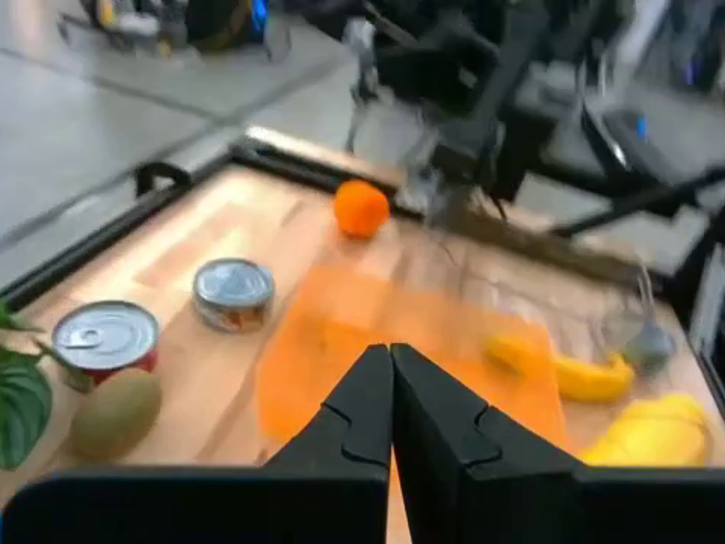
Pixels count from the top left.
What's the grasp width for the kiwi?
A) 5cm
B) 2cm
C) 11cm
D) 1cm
A
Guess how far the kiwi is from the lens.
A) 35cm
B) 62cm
A
